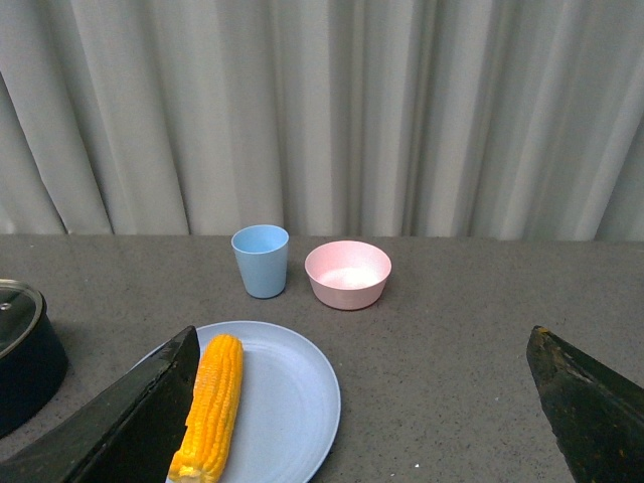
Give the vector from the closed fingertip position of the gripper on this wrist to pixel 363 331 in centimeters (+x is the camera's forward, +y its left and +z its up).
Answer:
(40.1, -4.4, -8.4)

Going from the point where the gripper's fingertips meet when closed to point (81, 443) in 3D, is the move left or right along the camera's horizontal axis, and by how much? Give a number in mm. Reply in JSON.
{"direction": "left", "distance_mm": 46}

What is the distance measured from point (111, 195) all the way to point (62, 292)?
19.3 centimetres

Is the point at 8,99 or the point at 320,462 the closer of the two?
the point at 320,462

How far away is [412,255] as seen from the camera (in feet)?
2.168

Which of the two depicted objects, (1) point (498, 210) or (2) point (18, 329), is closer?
(2) point (18, 329)

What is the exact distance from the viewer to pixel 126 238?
0.711 metres

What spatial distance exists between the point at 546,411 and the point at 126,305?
1.855ft

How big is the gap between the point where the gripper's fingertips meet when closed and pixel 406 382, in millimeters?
364

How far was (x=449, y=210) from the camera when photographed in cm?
69.4

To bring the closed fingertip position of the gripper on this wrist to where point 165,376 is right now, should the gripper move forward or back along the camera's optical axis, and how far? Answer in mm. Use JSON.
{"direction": "back", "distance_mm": 20}

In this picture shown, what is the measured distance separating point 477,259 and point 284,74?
417 mm

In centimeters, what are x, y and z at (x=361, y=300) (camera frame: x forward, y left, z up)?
(52.7, -5.2, -7.1)

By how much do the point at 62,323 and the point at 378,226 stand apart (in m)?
0.506

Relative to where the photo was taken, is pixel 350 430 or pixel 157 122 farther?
pixel 157 122

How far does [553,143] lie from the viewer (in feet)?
2.094

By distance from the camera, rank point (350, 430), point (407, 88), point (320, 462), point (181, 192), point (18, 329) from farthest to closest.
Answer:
point (181, 192), point (407, 88), point (18, 329), point (350, 430), point (320, 462)

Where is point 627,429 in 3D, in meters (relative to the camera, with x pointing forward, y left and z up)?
(0.070, -0.054, -0.032)

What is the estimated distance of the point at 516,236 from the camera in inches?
27.92

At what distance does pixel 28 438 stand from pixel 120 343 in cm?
12.9

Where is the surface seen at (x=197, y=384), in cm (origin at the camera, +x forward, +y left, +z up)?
(37.7, 11.8, -13.1)

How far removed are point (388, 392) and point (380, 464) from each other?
0.262 ft

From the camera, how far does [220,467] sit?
0.325m

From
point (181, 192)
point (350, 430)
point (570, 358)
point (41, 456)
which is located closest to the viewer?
point (41, 456)

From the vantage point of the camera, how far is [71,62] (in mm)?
587

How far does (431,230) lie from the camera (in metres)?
0.724

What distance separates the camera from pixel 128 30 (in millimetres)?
543
